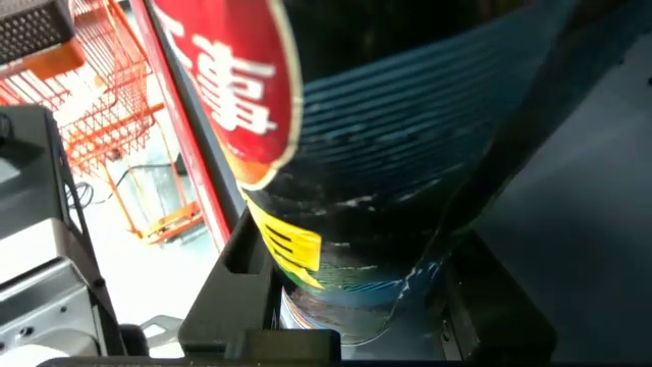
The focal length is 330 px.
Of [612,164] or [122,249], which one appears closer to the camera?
[612,164]

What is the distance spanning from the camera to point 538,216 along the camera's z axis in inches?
8.91

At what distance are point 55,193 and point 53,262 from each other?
9.0cm

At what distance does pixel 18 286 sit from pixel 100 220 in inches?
45.94

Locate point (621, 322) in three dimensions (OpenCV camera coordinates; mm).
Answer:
(169, 80, 189)

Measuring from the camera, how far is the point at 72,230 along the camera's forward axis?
370 millimetres

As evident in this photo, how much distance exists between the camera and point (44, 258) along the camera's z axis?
34.0 centimetres

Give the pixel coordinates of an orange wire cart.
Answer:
(112, 112)

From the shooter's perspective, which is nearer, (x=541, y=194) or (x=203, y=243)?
(x=541, y=194)

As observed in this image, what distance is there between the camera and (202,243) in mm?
1249

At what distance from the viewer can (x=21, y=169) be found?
0.402 meters

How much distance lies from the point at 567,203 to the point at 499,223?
51 mm

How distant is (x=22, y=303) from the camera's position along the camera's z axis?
32.7 centimetres

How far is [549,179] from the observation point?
9.48 inches

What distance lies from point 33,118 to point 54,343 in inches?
11.96

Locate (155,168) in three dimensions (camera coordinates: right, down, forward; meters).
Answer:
(-0.712, -0.057, 1.394)

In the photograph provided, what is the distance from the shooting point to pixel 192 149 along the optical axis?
0.882 feet

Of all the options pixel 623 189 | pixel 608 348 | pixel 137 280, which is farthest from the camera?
pixel 137 280
